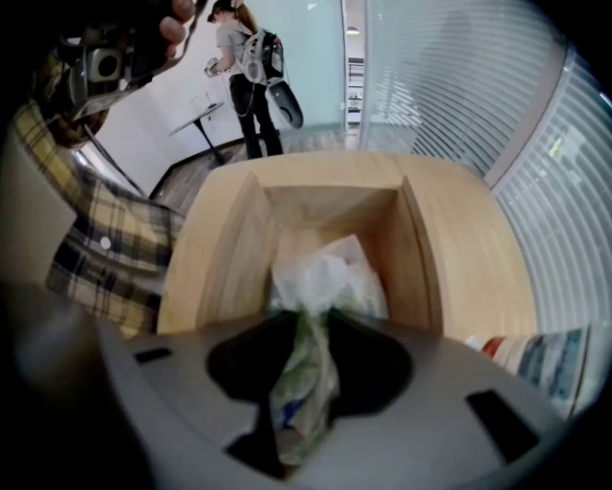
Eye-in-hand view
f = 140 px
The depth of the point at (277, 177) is twenty-two centimetres.
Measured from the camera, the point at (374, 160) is twenty-two centimetres away.
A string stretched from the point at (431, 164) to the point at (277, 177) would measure twenty-nine centimetres.
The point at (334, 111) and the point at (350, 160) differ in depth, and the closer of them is the point at (350, 160).
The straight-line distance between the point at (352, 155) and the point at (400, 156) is nine centimetres.
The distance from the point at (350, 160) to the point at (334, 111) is two hundred forty-two centimetres.
